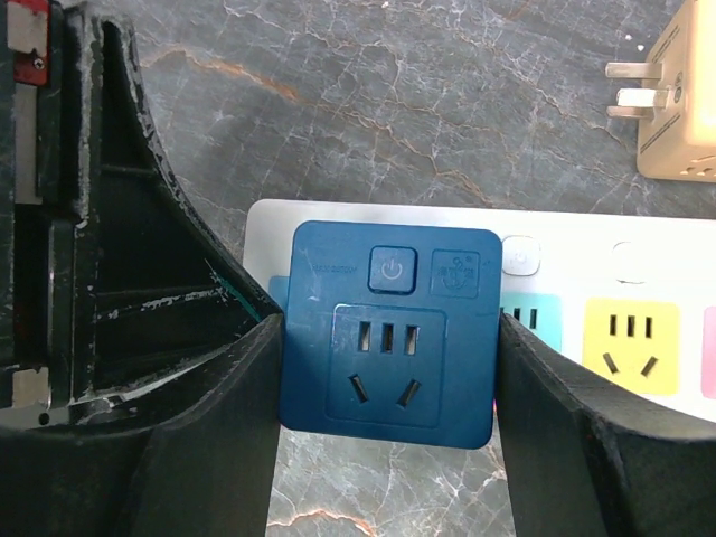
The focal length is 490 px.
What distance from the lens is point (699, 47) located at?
15.1cm

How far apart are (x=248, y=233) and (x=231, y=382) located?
12.0 cm

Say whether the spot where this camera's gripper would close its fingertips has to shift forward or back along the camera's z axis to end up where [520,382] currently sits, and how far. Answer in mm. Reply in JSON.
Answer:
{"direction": "back", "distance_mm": 41}

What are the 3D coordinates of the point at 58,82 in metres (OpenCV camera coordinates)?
(-0.070, -0.044, 0.119)

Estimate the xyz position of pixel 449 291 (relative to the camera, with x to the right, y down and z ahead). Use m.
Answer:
(0.025, 0.006, 0.128)

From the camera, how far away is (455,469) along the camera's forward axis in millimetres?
209

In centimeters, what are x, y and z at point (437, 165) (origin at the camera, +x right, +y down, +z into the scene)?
(3.8, -4.8, 22.4)

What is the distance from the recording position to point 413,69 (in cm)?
23.2

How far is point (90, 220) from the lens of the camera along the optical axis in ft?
0.394

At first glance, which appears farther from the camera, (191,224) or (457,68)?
(457,68)

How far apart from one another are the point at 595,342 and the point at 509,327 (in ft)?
0.214

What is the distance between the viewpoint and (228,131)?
0.250m

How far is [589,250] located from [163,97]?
222 millimetres

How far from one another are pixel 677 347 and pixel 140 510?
0.574 feet

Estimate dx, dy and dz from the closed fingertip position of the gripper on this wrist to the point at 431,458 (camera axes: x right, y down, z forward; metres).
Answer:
(0.022, 0.067, 0.063)

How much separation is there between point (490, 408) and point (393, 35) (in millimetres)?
189

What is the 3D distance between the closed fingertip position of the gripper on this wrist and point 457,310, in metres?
0.028

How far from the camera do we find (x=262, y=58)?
0.820 feet

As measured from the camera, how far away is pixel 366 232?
13.5 cm

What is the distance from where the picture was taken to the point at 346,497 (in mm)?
219

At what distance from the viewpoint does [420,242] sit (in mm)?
131

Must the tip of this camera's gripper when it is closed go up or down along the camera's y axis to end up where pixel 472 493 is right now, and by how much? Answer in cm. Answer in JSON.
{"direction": "down", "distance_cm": 8.1}

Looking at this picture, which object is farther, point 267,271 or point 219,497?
point 267,271

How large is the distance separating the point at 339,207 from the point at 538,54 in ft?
0.391

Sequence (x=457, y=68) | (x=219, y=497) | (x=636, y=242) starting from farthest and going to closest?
1. (x=457, y=68)
2. (x=636, y=242)
3. (x=219, y=497)

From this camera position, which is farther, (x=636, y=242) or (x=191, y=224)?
(x=636, y=242)

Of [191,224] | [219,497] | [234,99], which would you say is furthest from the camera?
[234,99]
